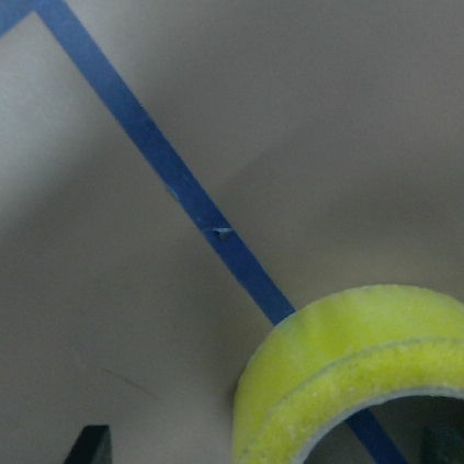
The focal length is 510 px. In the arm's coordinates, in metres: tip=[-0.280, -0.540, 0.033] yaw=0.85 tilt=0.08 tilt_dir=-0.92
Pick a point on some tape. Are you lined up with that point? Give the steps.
Tape: pixel (366, 347)
Going straight down, the gripper lands at: (261, 438)
Error right in the image ≈ 0.030 m
Error up in the image ≈ 0.033 m
Image right, in the arm's axes = (cos(yaw), sin(yaw)) = (cos(0.85), sin(0.85)) = (0.660, 0.751)
Image up, in the arm's axes = (-sin(yaw), cos(yaw)) = (-0.751, 0.660)
Move = error right × image right + error up × image up = 0.030 × (0.660, 0.751) + 0.033 × (-0.751, 0.660) = (-0.005, 0.044) m
Goal = tip + move = (-0.280, -0.540) + (-0.005, 0.044) = (-0.285, -0.496) m
Distance to move = √((-0.005)² + 0.044²) = 0.044 m
Lined up (within 0.02 m)? 0.044 ≥ 0.02, so no
